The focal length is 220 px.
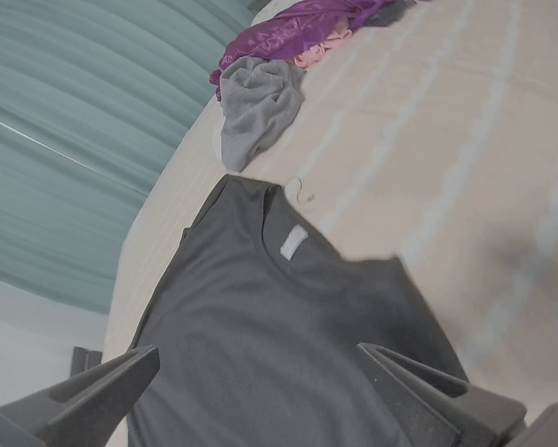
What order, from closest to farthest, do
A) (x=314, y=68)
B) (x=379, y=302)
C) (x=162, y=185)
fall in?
(x=379, y=302), (x=314, y=68), (x=162, y=185)

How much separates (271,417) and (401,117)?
1.009ft

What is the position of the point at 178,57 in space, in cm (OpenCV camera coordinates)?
(-63.0, -113.0, 115.3)

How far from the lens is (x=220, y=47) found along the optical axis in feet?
4.043

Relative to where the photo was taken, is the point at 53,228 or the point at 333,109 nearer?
the point at 333,109

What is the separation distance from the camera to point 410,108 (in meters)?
0.192

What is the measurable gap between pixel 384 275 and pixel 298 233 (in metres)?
0.097

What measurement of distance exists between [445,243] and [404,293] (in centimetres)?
4.6

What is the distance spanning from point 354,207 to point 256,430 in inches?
8.85

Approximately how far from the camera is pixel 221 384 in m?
0.197

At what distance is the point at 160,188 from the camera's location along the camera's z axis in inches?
37.44

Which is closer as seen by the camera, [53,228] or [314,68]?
[314,68]

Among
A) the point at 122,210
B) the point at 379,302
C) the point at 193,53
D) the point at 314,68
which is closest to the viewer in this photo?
the point at 379,302

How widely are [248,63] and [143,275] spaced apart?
611 millimetres

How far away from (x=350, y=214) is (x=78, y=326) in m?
2.858

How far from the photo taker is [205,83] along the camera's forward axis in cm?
131.9

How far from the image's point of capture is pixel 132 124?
1.227 metres

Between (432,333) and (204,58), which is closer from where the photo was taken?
(432,333)

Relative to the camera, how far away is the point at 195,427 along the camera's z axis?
7.28 inches

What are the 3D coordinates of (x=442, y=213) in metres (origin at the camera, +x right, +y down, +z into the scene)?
(0.120, -0.009, 0.140)

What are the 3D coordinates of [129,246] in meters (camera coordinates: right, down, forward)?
(-0.785, 0.110, 0.968)

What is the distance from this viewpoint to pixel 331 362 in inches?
5.57

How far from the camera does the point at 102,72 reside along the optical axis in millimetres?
953
